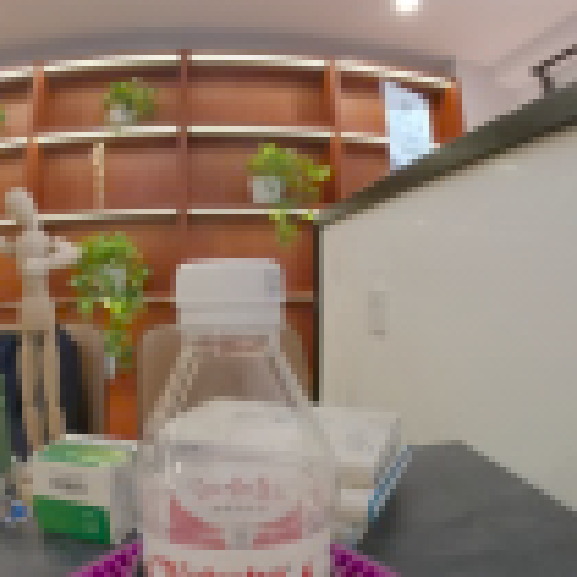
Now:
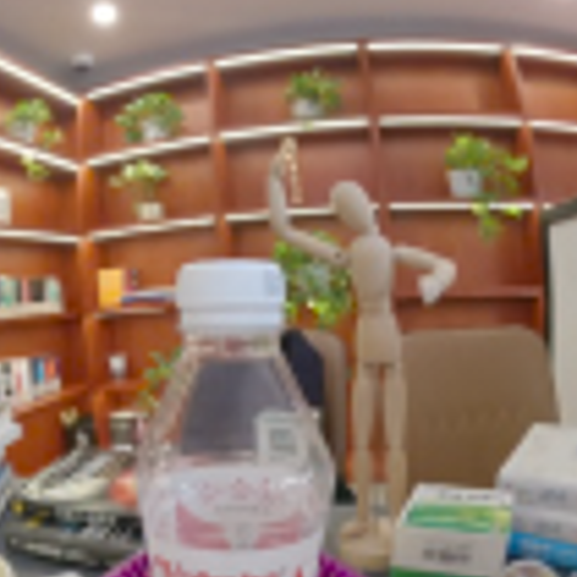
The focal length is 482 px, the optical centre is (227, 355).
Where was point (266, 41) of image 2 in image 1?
[95, 48]
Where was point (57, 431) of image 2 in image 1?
out of view
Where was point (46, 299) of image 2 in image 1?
out of view
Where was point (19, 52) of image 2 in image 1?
out of view
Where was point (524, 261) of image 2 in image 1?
hidden
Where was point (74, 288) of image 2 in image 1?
out of view
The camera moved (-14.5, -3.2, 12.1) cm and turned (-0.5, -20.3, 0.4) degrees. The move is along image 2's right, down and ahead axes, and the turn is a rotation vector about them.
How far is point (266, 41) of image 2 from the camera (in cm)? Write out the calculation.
Match in image 1: (95, 48)
Lens distortion: too large to triangulate
Depth ≈ 209.9 cm
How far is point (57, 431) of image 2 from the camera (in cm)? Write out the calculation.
Match in image 1: out of view, so can't triangulate
Depth ≈ 249.7 cm
